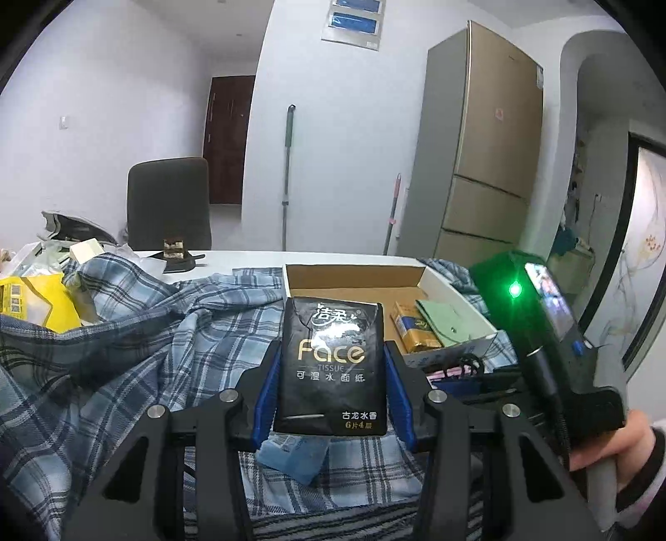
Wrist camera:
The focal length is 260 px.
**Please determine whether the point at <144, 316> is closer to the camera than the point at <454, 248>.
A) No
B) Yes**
B) Yes

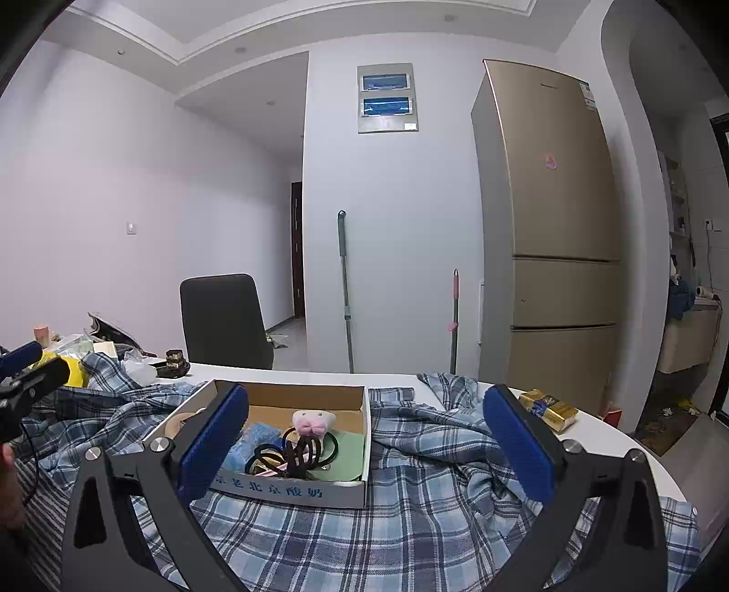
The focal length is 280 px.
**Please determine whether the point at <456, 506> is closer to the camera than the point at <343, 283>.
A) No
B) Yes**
B) Yes

